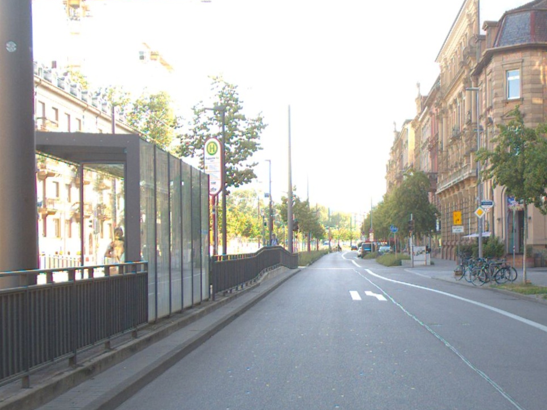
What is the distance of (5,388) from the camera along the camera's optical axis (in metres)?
8.02

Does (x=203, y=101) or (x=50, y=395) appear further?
(x=203, y=101)

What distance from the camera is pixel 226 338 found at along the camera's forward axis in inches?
592

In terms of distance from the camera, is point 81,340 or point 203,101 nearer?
point 81,340

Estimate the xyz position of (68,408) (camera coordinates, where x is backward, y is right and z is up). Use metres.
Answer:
(-7.99, -1.75, -1.67)

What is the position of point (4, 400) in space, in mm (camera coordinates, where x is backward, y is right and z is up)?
(-7424, -2117, -1482)

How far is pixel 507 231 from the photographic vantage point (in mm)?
57670

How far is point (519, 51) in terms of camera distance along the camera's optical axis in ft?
187

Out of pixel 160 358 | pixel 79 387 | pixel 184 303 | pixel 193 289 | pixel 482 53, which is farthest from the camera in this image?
pixel 482 53

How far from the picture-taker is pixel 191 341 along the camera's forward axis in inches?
530

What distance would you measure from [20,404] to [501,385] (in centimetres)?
530

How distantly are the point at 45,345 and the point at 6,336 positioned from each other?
97 centimetres

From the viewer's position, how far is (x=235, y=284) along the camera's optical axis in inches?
954

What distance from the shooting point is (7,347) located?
751 centimetres

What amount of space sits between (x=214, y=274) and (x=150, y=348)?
26.0 feet

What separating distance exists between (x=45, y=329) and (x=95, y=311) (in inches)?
67.8

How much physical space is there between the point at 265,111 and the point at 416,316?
8.35 meters

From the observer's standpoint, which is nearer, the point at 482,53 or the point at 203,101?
the point at 203,101

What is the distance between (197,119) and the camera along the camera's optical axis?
2575 centimetres

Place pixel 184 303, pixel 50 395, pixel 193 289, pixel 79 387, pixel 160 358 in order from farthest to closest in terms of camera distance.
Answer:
pixel 193 289
pixel 184 303
pixel 160 358
pixel 79 387
pixel 50 395

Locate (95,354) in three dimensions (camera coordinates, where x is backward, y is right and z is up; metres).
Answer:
(-10.47, -1.99, -1.61)

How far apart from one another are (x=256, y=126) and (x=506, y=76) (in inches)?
1407

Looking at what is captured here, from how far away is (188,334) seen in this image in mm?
14412
